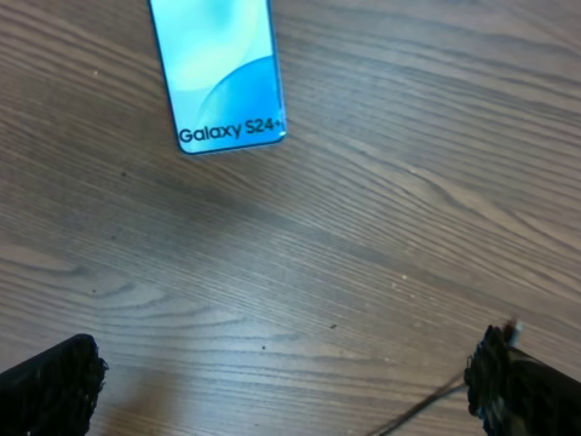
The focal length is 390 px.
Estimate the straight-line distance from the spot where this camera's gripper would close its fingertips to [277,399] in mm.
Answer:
282

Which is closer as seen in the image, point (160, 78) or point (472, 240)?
point (160, 78)

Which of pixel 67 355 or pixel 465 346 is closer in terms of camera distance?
pixel 67 355

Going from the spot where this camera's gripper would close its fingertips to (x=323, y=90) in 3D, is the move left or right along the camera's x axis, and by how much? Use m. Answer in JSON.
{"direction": "right", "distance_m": 0.023}

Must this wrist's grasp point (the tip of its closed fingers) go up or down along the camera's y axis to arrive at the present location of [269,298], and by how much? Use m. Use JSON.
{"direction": "down", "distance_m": 0.031}

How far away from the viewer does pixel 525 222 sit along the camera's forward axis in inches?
12.44

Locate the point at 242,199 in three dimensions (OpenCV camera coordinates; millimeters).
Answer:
(-35, -14, 291)

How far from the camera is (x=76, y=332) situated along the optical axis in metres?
0.312

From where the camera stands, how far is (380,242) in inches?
12.23

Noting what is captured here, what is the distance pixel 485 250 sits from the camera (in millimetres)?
320

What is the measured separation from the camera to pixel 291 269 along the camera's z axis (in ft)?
1.019

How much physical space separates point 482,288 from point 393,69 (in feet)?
0.643

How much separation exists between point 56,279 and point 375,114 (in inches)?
10.55

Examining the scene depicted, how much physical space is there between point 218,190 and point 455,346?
24.7cm

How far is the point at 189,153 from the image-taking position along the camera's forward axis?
270mm

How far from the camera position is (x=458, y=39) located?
0.885ft

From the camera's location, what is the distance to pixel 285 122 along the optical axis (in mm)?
267

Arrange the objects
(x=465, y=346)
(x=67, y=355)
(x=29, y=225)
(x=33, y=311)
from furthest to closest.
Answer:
(x=465, y=346)
(x=33, y=311)
(x=29, y=225)
(x=67, y=355)

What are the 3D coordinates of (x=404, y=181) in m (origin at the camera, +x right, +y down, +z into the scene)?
(0.086, -0.028, 0.297)

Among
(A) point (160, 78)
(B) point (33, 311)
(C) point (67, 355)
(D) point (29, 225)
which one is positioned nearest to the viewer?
(C) point (67, 355)

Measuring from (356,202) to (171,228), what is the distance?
0.459ft

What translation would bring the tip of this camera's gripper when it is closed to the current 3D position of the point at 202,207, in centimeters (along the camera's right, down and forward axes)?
(-6.4, -4.1, 19.5)

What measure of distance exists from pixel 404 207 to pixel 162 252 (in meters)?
0.188

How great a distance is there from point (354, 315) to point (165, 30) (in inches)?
9.94

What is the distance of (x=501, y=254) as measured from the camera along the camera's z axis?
32.3 centimetres

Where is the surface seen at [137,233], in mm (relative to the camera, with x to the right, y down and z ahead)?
(-114, 11, 292)

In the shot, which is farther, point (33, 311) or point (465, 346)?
point (465, 346)
